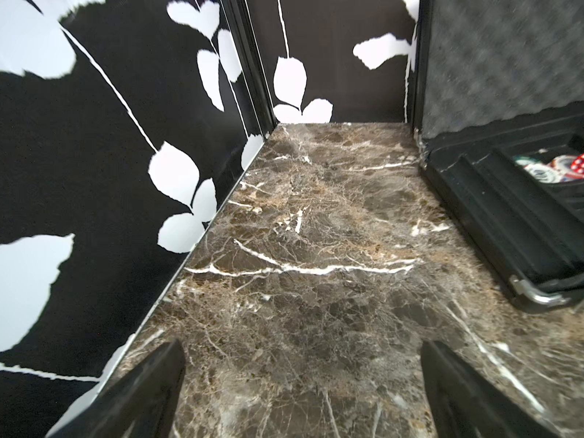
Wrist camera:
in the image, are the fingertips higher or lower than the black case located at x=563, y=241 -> Lower
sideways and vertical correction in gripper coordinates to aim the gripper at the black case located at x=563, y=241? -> Right by 256mm / down by 43mm
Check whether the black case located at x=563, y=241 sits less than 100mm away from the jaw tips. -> No
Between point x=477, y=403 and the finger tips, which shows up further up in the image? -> The finger tips
